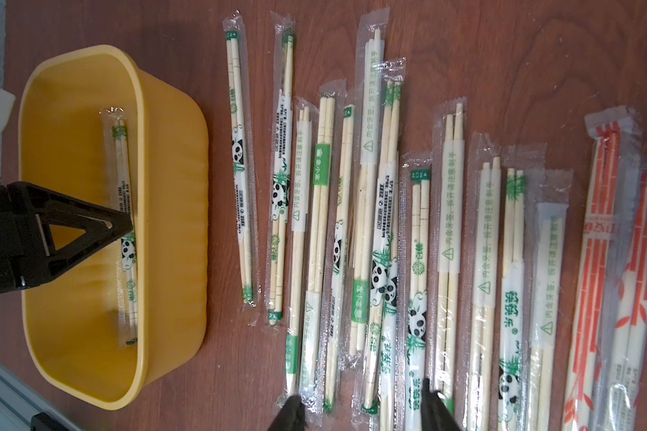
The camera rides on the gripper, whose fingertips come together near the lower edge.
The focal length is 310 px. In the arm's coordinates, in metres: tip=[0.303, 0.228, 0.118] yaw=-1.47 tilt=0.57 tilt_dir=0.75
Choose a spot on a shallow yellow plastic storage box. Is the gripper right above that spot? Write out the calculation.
Shallow yellow plastic storage box: at (91, 79)
Where the gripper would land: (432, 324)
Error right in the picture ≈ -0.268 m
Error up in the picture ≈ 0.168 m
Picture right, in the arm's axes = (cos(yaw), sin(yaw)) = (cos(-1.47), sin(-1.47)) = (0.101, -0.995)
Picture up, in the arm's axes = (-sin(yaw), cos(yaw)) = (0.995, 0.101)
Move = error right * picture right + error up * picture up = -0.268 * (0.101, -0.995) + 0.168 * (0.995, 0.101) = (0.140, 0.284) m
Goal = tip + move = (0.303, 0.228) + (0.140, 0.284) = (0.443, 0.512) m
Distance to move = sqrt(0.140^2 + 0.284^2) = 0.317 m
Lined up (within 0.02 m)? 0.317 >= 0.02, so no
